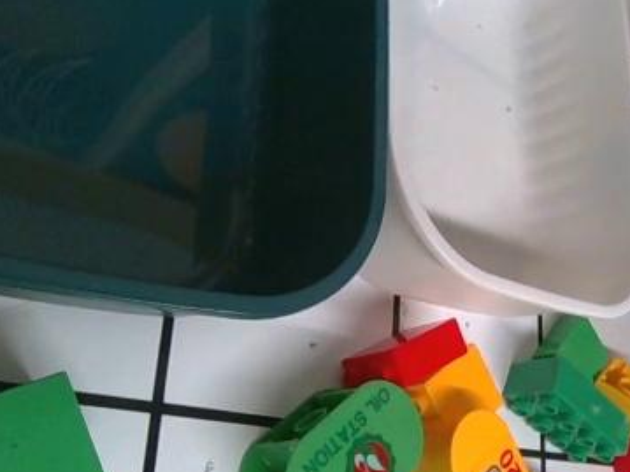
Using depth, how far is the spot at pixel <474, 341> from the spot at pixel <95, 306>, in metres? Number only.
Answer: 0.176
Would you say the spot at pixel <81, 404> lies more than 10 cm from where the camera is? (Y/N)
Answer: Y
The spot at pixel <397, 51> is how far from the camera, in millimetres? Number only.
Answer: 331
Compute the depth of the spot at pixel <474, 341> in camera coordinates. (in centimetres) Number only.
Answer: 32.1
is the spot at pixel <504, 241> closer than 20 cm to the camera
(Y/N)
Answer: N
